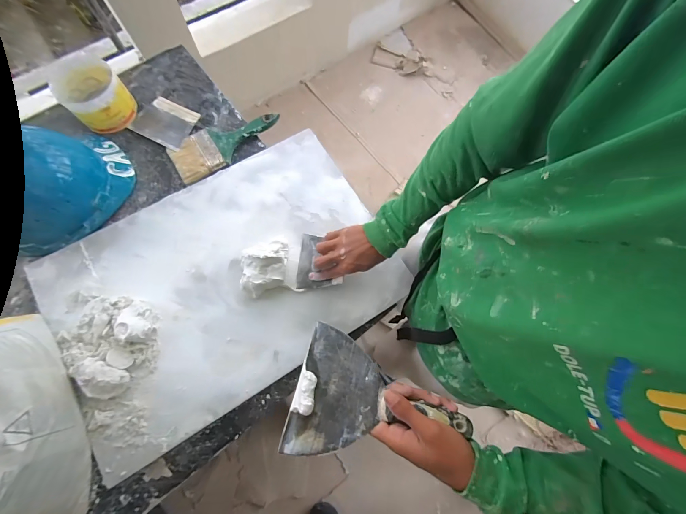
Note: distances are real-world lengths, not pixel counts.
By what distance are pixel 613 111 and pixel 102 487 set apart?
30.48 inches

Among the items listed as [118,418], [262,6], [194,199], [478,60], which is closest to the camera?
[118,418]

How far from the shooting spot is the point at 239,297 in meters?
0.570

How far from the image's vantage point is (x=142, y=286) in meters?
0.565

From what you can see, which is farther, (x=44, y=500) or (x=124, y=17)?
(x=124, y=17)

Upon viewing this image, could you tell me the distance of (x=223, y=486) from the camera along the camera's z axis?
115.5cm

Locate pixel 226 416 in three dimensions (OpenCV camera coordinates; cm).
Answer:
(-19.6, 26.8, 52.4)

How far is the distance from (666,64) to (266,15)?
5.314 ft

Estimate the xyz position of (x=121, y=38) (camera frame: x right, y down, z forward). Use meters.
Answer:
(-1.160, -1.145, 1.630)

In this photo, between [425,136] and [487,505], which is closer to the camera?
[487,505]

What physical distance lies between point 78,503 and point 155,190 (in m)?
0.530

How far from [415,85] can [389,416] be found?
1.791 m

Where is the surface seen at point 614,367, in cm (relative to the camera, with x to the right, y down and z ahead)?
(18.8, 7.7, 21.6)

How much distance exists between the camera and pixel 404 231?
487 mm

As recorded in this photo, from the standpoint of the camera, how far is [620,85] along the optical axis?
205 mm

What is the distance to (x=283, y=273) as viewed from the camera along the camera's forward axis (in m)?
0.561

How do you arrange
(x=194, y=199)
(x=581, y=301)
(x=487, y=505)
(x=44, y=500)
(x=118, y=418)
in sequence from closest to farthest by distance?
(x=581, y=301)
(x=487, y=505)
(x=44, y=500)
(x=118, y=418)
(x=194, y=199)

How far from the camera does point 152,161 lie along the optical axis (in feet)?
2.130

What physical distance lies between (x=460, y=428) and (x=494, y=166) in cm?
32.1

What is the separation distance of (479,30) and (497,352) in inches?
84.73

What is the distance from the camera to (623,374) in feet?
0.695

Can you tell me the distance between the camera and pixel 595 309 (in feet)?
0.750

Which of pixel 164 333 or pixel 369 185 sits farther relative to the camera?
pixel 369 185
